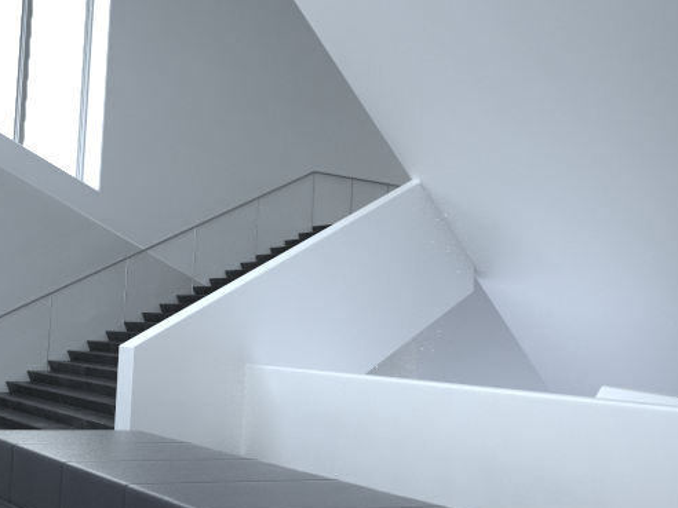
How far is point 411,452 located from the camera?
446 inches

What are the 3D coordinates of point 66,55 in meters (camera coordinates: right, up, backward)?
(-4.72, 3.44, -20.84)

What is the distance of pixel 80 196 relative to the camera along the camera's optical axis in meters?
20.3

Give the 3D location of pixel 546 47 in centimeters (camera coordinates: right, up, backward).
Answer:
(199, 199, -1176)

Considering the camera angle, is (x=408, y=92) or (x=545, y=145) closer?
(x=545, y=145)

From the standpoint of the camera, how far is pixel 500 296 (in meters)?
19.2

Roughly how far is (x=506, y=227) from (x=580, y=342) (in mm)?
2598

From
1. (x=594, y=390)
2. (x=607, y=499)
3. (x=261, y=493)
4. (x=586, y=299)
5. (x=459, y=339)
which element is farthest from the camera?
(x=459, y=339)

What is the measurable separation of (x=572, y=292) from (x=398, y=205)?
103 inches

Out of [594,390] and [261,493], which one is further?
[594,390]

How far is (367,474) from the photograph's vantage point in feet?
39.2

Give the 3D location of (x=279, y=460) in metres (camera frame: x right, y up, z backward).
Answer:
(-0.66, -2.26, -13.50)

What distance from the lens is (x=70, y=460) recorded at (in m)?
8.24

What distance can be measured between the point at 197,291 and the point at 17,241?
3.76m

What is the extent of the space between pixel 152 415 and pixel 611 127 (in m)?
5.61

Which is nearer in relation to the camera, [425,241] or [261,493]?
[261,493]

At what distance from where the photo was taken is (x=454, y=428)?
425 inches

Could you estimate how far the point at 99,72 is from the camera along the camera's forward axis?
20.8 metres

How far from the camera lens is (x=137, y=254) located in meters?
21.1

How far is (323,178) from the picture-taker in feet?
80.7

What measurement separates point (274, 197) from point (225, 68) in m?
2.71

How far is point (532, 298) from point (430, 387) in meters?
7.32

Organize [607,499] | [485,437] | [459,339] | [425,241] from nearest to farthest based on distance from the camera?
[607,499]
[485,437]
[425,241]
[459,339]
